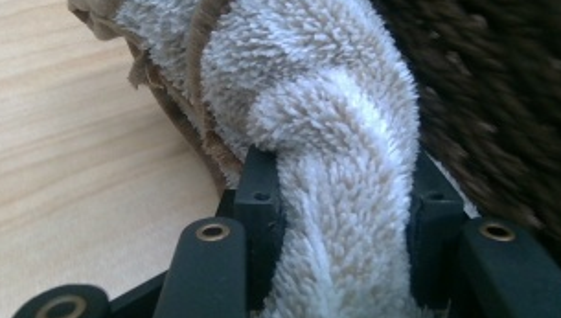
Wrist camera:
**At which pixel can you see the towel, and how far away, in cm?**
(306, 65), 8 cm

